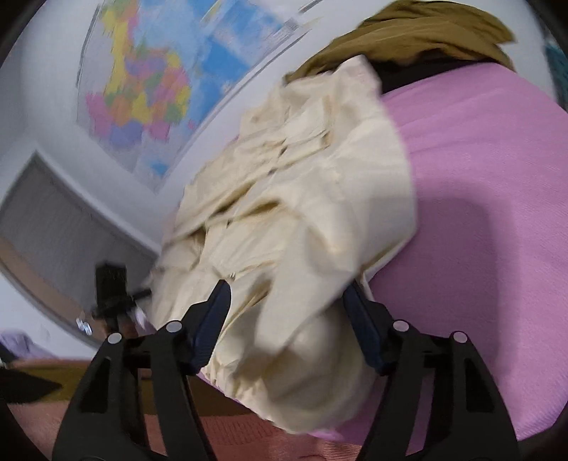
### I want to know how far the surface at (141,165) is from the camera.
31.3 inches

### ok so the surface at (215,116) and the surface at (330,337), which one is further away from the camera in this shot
the surface at (215,116)

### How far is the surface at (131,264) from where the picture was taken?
53.1 inches

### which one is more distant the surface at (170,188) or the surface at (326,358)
the surface at (170,188)

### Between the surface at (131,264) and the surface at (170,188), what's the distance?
35.2 inches

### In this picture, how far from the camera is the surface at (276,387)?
3.8 inches

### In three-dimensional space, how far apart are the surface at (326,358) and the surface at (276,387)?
1.2 inches

